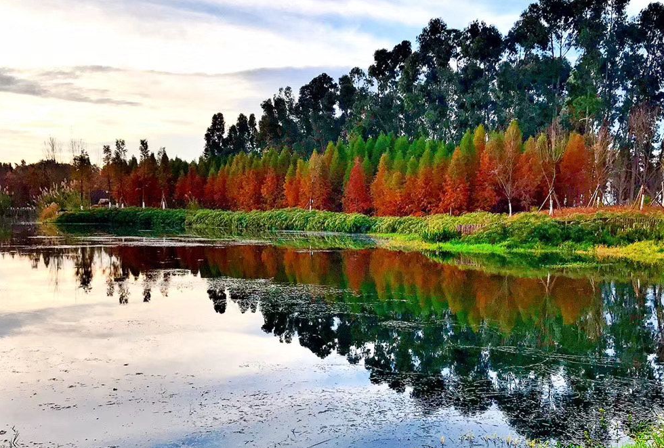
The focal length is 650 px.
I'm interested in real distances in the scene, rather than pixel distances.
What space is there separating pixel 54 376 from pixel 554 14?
59.3 meters

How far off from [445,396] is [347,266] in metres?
13.2

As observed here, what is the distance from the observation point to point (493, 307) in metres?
12.4

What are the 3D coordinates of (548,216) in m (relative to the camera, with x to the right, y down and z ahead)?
(8.99, -0.31, 27.13)

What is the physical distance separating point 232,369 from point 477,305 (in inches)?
245

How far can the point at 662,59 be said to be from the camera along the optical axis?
181 feet

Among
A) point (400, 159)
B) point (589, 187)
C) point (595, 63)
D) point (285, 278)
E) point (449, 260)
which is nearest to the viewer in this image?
point (285, 278)

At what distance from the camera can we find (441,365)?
26.7 ft

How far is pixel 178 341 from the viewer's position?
30.8 feet

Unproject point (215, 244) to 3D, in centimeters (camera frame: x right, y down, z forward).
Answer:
(-537, 96, 2969)

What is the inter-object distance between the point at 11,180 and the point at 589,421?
73.3m

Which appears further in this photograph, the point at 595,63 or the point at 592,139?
the point at 595,63

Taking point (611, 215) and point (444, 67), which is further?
point (444, 67)

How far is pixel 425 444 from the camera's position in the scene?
538cm

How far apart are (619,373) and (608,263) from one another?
13524 millimetres

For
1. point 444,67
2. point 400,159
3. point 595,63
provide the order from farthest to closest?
point 444,67 > point 595,63 > point 400,159

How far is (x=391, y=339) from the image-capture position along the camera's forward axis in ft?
31.7

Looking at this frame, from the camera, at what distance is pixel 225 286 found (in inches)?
598

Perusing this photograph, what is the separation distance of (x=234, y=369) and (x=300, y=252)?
1726 centimetres

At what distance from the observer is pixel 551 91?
195ft

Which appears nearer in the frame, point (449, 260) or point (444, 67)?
point (449, 260)

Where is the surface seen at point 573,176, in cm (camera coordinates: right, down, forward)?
(1369, -268, 3712)

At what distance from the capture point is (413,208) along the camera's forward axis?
4021 cm
